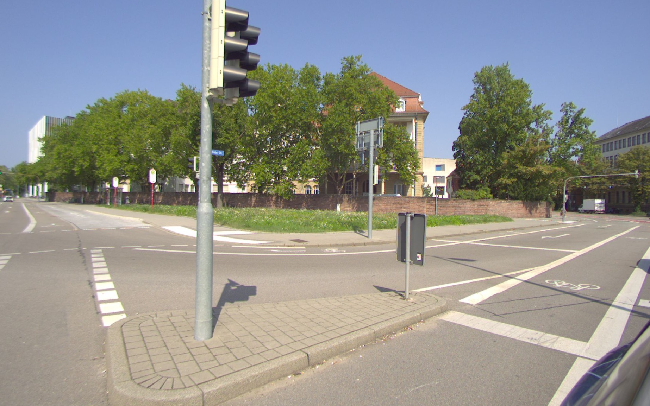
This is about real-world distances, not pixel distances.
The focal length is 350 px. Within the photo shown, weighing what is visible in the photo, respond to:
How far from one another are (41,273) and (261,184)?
4195cm

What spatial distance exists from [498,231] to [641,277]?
14479 millimetres

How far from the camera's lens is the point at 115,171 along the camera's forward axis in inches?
2179

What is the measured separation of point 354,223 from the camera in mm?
19554

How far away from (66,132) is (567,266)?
6952cm

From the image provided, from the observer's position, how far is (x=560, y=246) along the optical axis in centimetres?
1389

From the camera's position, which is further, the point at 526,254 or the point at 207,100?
the point at 526,254

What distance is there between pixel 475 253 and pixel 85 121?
2580 inches

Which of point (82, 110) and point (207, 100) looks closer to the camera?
point (207, 100)

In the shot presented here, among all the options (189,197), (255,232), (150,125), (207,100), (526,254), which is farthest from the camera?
(189,197)

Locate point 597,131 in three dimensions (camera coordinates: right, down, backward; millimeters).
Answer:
(36222, -9210, -47250)

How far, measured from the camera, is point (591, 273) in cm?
800

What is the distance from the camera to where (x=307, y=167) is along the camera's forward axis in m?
40.0

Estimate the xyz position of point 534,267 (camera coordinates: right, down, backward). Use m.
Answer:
(5.18, 1.53, -8.79)

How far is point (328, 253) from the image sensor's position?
10.9 m

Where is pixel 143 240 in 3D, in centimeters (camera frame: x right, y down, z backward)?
(-600, 120, -1146)

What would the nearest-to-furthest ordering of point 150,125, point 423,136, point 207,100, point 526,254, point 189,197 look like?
point 207,100, point 526,254, point 150,125, point 189,197, point 423,136

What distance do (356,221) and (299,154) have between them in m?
22.1

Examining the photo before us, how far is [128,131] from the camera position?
47025 mm

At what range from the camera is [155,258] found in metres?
8.49

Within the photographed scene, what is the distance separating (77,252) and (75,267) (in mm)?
2168

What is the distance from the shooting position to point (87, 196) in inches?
2618

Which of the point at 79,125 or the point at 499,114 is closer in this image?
the point at 499,114
